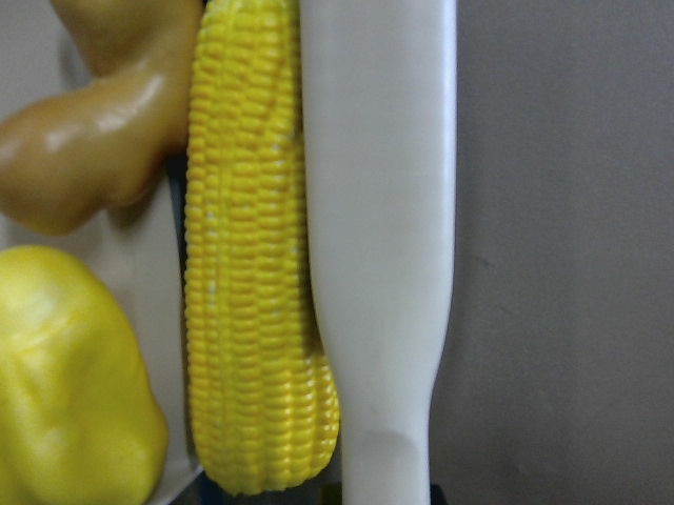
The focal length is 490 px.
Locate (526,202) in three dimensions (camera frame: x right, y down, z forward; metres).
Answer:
(0.073, -0.019, 0.190)

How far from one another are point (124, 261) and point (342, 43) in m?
0.12

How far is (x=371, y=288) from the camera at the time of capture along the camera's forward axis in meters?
0.11

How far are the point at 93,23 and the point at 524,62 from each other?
0.474 ft

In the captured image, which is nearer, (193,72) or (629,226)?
(193,72)

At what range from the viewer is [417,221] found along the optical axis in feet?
0.35

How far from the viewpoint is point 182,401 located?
0.604 ft

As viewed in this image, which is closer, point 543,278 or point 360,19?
point 360,19

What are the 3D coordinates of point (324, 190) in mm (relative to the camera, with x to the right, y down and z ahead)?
(-3, -14, 111)

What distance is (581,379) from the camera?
204 millimetres

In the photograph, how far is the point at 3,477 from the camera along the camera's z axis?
0.14m

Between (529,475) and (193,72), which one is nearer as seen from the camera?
(193,72)

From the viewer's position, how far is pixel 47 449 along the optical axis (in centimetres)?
14.3

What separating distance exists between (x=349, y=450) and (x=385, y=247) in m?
0.05

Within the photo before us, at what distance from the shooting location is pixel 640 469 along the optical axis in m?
0.21

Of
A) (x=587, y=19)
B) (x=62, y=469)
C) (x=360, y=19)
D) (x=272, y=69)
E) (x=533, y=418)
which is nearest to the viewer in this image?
(x=360, y=19)

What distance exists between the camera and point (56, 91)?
0.563 ft

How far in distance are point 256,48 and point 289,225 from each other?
45 millimetres

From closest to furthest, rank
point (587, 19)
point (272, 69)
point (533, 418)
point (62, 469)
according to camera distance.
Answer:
point (272, 69) → point (62, 469) → point (587, 19) → point (533, 418)

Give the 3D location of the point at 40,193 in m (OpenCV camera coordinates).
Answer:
(-0.081, -0.016, 0.133)

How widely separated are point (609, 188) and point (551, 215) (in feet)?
0.08

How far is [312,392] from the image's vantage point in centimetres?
14.1

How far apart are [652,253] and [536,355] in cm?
6.2
